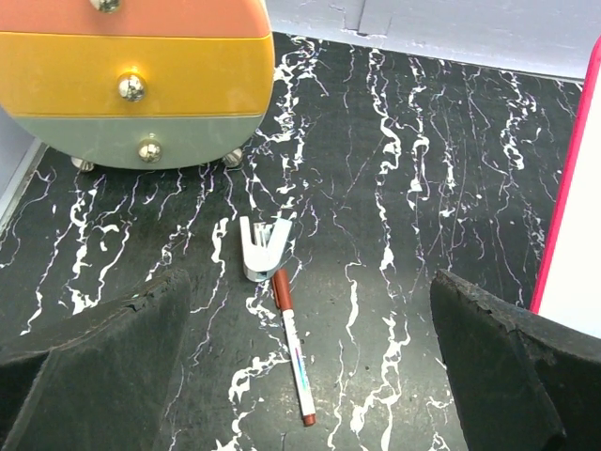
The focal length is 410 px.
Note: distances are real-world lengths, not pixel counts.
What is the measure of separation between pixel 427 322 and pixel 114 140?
0.35 m

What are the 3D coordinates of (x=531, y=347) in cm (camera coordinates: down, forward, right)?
(2.4, 7.8, 4.6)

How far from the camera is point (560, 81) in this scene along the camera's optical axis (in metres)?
0.62

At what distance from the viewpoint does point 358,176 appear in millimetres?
480

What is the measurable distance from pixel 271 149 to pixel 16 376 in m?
0.44

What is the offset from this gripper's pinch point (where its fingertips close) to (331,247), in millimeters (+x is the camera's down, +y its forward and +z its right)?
(4, 278, 29)

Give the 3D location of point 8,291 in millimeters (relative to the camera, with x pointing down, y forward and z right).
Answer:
(60, 370, -262)

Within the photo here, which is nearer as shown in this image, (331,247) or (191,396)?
(191,396)

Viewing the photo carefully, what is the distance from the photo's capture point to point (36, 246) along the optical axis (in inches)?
15.53

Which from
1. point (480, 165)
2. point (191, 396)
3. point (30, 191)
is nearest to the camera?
point (191, 396)

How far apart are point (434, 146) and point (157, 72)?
13.66 inches

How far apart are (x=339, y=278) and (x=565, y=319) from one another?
20.0cm

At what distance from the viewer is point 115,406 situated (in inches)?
3.73

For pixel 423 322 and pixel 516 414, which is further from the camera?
pixel 423 322

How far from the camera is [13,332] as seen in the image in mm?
353

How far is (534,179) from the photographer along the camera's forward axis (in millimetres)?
509

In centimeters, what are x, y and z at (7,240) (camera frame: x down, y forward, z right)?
(1.4, 39.5, -28.0)

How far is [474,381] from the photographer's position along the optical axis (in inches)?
4.17

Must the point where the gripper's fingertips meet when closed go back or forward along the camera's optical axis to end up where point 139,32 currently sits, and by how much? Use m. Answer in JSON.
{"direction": "forward", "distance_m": 0.149}

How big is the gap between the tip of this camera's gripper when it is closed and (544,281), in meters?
0.25

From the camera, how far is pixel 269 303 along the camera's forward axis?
0.39 metres

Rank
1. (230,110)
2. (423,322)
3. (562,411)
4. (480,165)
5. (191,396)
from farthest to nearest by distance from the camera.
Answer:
(480,165) → (423,322) → (230,110) → (191,396) → (562,411)

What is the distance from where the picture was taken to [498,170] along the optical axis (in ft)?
1.67

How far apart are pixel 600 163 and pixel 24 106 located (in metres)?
0.45

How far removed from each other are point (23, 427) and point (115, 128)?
13.67 inches

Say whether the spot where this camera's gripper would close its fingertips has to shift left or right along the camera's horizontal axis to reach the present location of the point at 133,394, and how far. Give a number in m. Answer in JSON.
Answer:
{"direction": "left", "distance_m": 0.046}

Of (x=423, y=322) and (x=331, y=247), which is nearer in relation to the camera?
(x=423, y=322)
